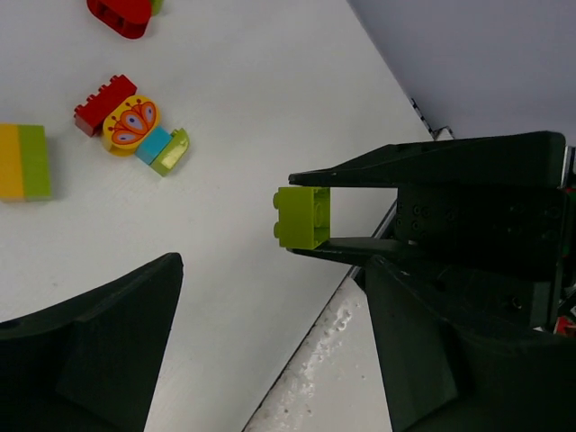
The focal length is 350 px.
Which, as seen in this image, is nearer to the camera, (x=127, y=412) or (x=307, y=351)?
(x=127, y=412)

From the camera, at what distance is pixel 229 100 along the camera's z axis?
445mm

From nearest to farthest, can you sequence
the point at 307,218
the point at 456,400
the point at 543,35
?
the point at 456,400, the point at 307,218, the point at 543,35

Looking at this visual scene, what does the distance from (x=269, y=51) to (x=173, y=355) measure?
1.336ft

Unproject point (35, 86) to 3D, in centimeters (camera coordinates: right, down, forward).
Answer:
(-23.8, -12.9, 33.3)

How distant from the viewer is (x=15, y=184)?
0.958ft

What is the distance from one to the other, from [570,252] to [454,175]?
2.25 inches

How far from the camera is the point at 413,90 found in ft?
2.208

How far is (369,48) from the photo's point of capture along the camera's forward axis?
0.601 metres

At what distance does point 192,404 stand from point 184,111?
13.00 inches

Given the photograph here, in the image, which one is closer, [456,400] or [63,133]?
[456,400]

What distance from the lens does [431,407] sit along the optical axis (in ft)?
0.255

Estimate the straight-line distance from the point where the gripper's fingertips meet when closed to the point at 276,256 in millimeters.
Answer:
307

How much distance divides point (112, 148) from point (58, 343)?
0.323 m

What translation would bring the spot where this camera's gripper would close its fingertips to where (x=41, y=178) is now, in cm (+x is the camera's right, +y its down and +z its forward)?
(-20.5, -5.4, 15.3)

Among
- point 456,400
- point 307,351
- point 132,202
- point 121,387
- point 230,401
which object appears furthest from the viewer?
point 307,351

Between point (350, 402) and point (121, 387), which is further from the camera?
point (350, 402)

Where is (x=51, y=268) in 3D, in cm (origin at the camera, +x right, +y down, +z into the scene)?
(-21.7, 4.4, 32.4)

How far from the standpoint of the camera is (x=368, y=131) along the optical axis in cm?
57.4

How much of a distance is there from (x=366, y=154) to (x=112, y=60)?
31.0cm

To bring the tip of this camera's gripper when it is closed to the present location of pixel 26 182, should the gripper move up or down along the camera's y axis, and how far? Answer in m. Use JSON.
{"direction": "up", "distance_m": 0.050}

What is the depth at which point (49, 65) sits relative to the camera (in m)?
0.341

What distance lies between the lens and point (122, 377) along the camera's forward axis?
3.69 inches

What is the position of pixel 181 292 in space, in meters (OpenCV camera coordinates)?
(-0.113, 0.078, 0.386)

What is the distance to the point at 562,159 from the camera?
5.32 inches

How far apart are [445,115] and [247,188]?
45.6 centimetres

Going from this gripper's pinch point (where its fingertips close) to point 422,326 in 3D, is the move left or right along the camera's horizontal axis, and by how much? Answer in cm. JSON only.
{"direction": "right", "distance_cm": 3.8}
